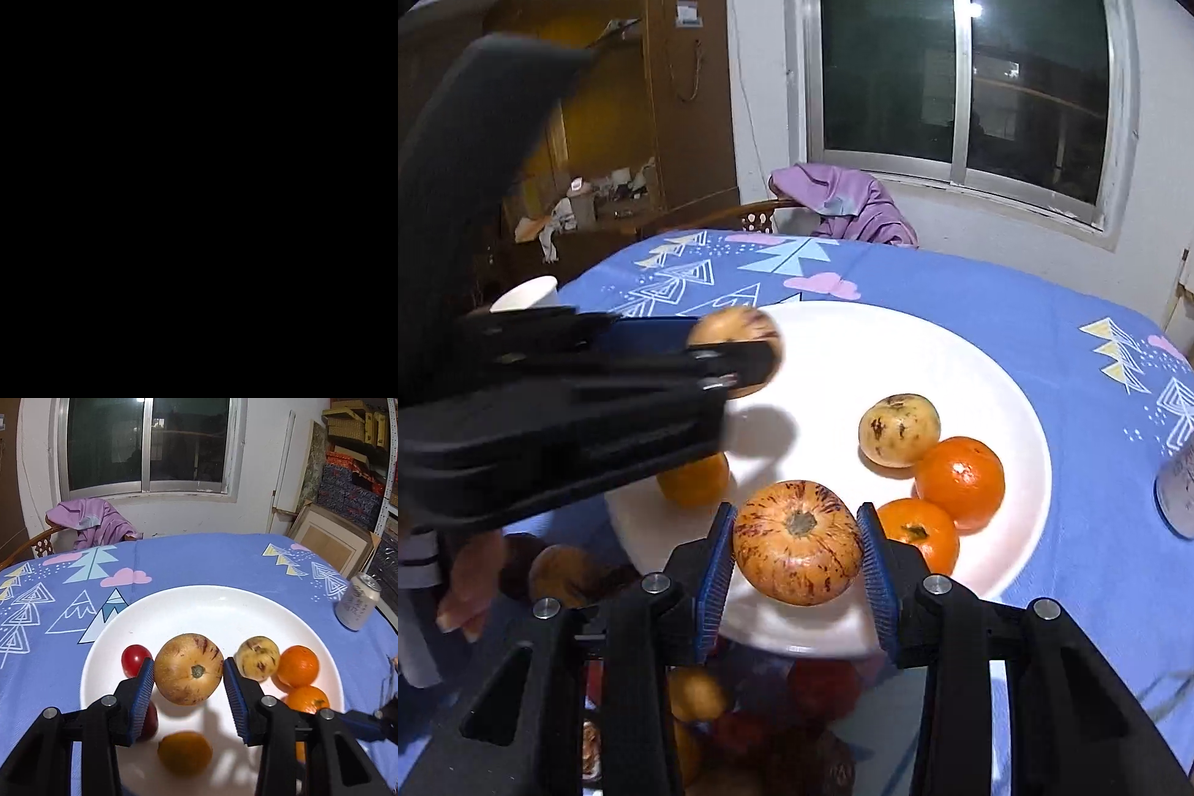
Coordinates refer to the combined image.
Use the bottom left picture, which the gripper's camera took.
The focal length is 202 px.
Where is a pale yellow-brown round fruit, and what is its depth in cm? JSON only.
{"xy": [189, 669], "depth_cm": 10.8}
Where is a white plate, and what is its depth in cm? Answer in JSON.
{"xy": [224, 601], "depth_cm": 26.0}
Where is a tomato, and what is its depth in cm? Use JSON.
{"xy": [136, 660], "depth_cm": 17.5}
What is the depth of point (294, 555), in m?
0.442
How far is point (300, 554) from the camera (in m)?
0.443
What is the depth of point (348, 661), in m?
0.218
